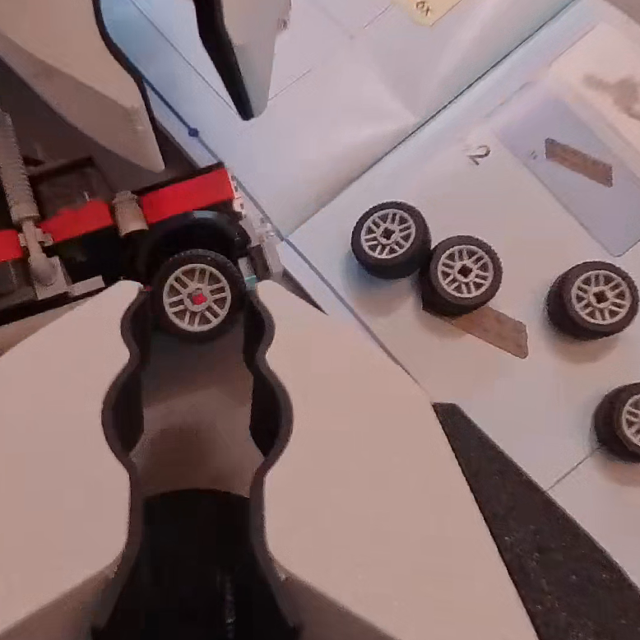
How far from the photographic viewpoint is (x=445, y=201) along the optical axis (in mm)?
206

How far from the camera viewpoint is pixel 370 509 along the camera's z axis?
0.081m

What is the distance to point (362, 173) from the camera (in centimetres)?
20.7

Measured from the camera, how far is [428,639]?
6.7 cm

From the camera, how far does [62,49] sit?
0.133m
